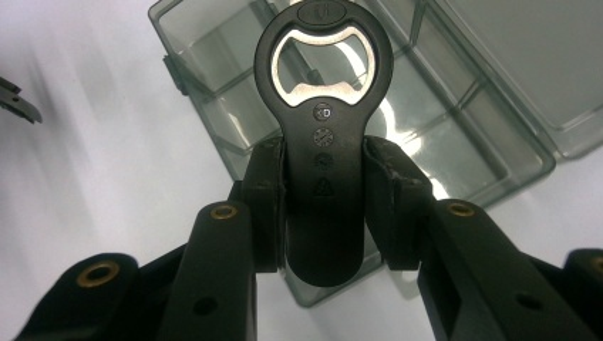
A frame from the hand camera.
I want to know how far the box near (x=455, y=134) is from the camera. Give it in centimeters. 18.2 centimeters
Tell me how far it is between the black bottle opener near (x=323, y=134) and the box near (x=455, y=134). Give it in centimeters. 12.6 centimeters
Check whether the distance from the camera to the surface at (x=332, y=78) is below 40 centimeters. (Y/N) Y
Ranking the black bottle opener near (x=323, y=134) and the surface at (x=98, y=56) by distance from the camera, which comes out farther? the surface at (x=98, y=56)
